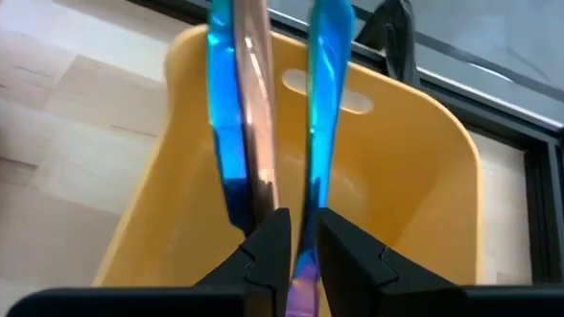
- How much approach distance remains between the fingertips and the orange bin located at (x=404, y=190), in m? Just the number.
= 0.066
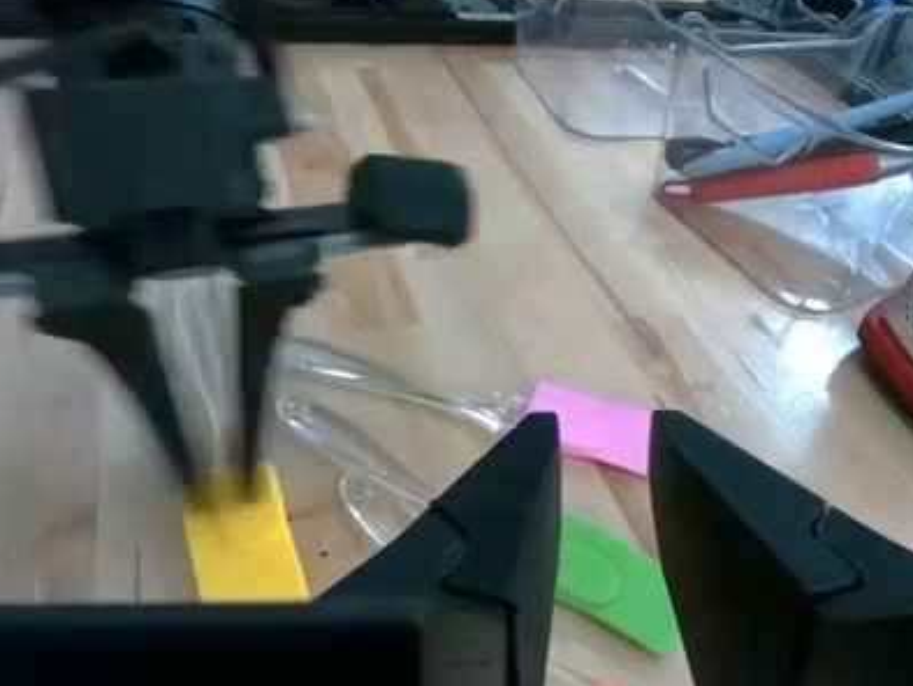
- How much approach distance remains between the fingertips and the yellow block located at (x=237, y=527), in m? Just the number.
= 0.112
